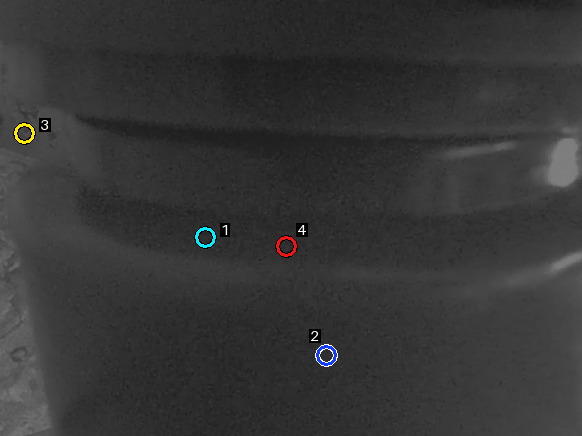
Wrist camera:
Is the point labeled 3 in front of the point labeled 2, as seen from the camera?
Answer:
no
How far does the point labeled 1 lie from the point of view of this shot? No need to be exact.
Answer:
roughly 5 cm
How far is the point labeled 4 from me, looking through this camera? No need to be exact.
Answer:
roughly 5 cm
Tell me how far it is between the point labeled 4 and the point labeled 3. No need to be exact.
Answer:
roughly 73 cm
